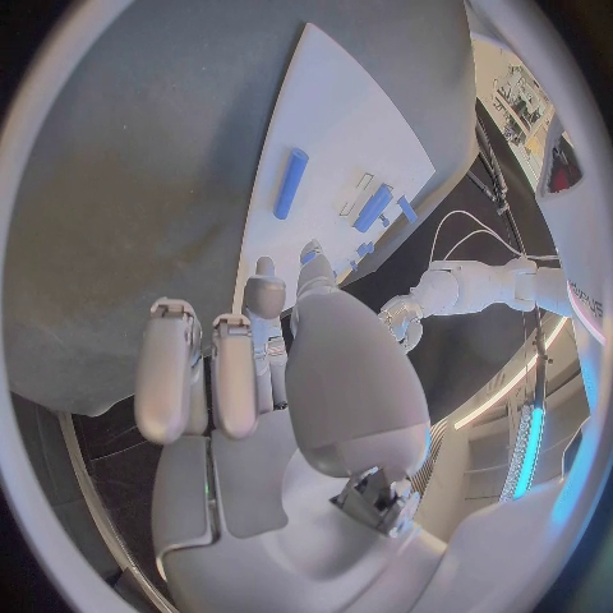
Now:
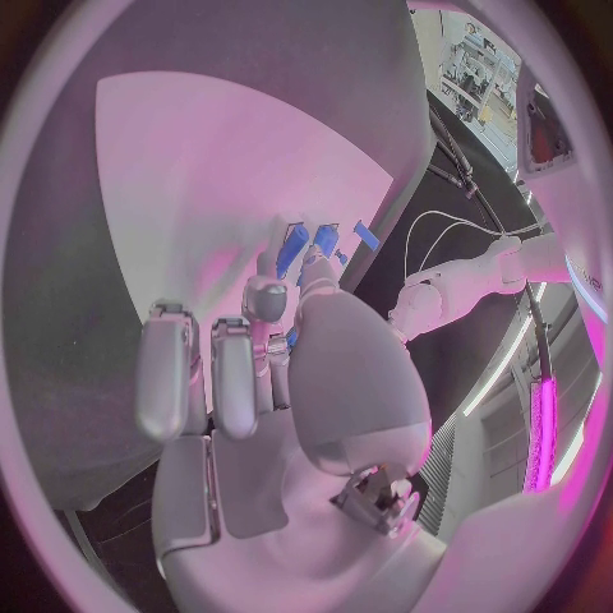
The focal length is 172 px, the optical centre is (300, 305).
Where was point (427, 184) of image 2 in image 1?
[463, 187]
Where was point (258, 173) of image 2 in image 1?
[359, 131]
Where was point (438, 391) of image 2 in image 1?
[439, 386]
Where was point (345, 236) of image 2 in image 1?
[391, 204]
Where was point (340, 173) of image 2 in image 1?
[400, 151]
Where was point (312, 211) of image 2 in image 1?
[377, 172]
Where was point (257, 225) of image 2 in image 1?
[346, 166]
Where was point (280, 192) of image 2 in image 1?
[365, 149]
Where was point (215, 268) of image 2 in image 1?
[314, 184]
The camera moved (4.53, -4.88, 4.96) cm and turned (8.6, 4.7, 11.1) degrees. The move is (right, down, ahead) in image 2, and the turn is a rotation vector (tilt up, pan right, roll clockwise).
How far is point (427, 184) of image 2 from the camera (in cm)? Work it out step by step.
Match in image 1: (463, 187)
Lens distortion: too large to triangulate
Depth ≈ 50.7 cm
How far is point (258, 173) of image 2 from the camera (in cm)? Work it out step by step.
Match in image 1: (359, 131)
Lens distortion: too large to triangulate
Depth ≈ 9.2 cm
